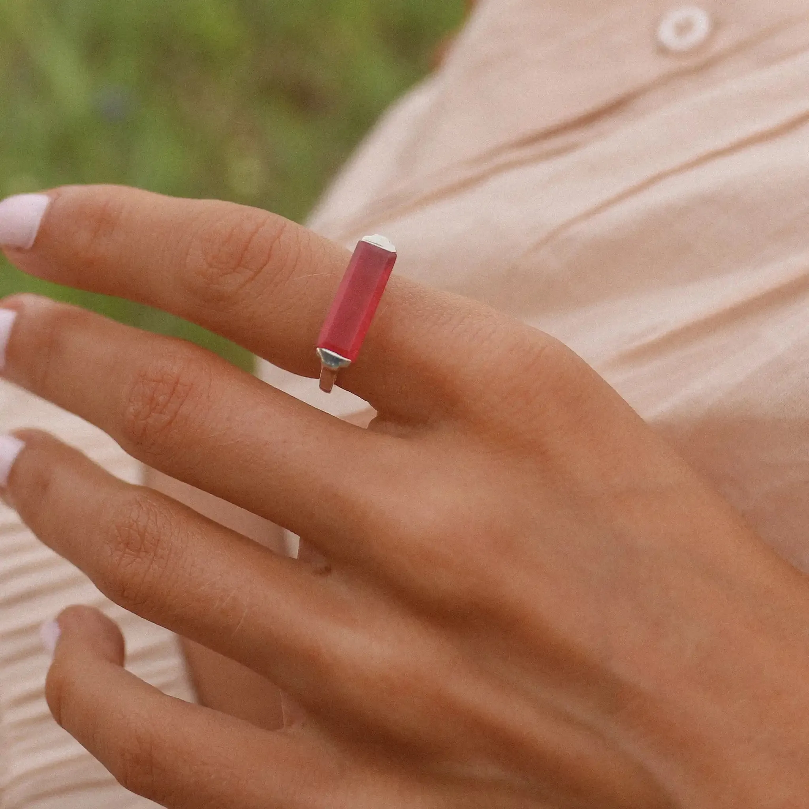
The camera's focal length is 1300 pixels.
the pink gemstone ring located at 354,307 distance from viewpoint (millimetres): 184
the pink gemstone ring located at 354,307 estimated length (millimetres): 23
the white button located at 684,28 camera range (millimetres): 225
